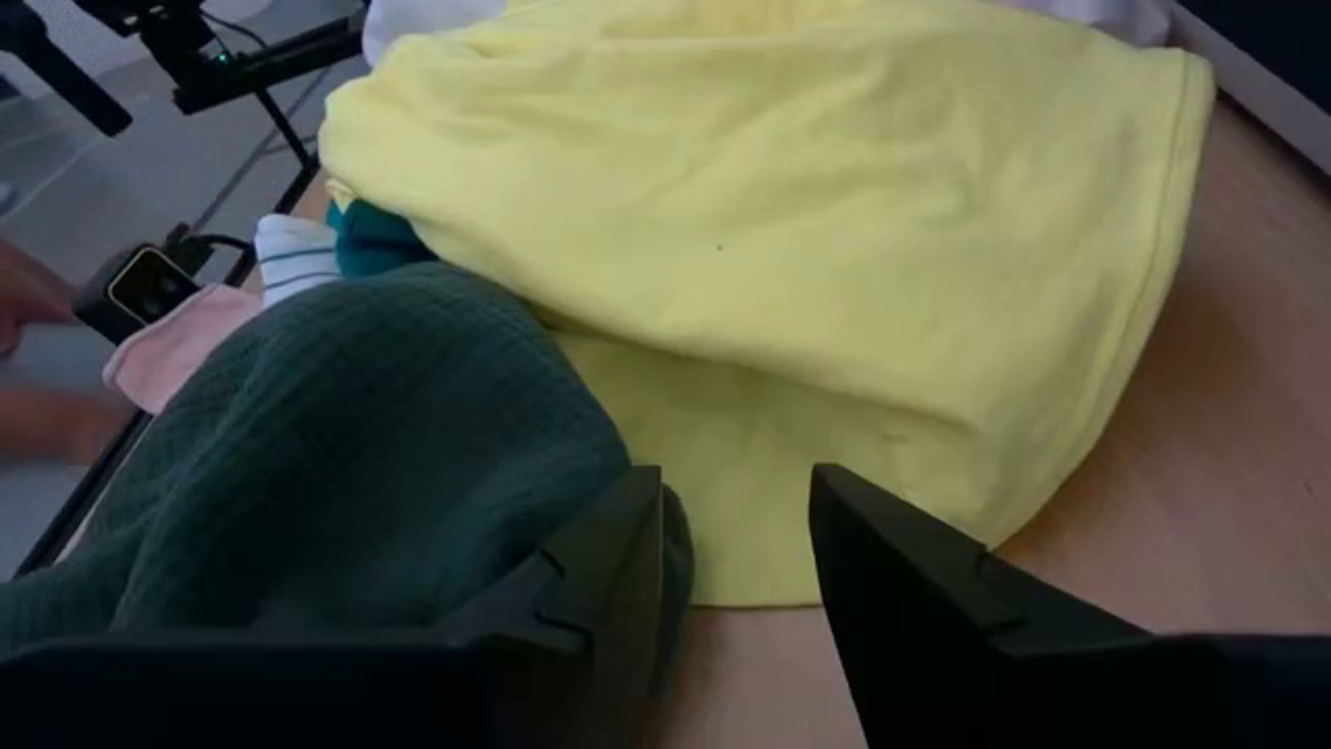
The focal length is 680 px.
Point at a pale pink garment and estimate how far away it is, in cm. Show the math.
Location: (163, 352)
Edges: (125, 393), (231, 287)
Span in pixels = sqrt((231 - 125)**2 + (393 - 287)**2) = 150 px
Real span ~ 7.7 cm
Distance from the camera = focal length * real span / span in pixels = 680 * 7.7 / 150 = 34.9 cm
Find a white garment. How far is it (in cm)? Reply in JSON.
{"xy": [294, 240], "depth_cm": 32.5}
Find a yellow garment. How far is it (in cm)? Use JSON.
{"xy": [824, 204], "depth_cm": 20.1}
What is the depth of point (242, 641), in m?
0.035
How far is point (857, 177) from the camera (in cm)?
20.1
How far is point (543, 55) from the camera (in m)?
0.268
